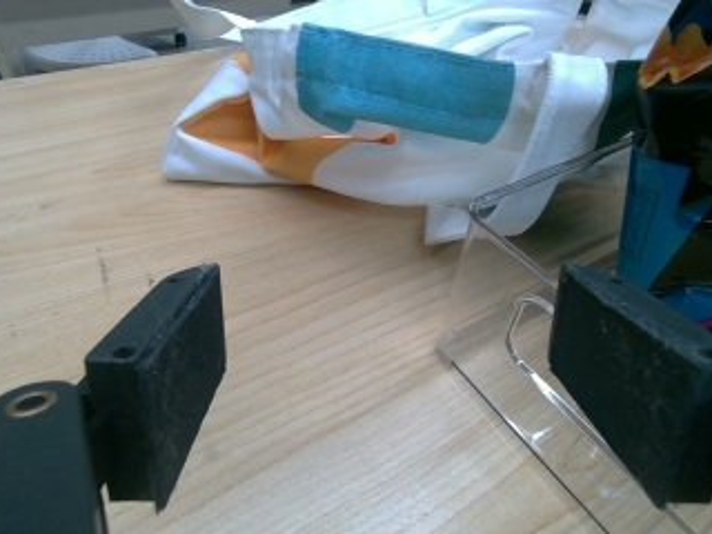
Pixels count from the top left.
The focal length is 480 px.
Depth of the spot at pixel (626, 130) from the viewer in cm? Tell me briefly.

Roughly 22.1 cm from the viewpoint.

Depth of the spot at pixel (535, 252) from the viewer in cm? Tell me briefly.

Roughly 27.5 cm from the viewpoint.

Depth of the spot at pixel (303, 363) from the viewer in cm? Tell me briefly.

Roughly 21.0 cm from the viewpoint.

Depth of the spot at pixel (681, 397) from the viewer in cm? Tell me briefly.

Roughly 6.9 cm from the viewpoint.

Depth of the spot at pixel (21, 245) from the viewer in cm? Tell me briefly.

Roughly 25.2 cm from the viewpoint.

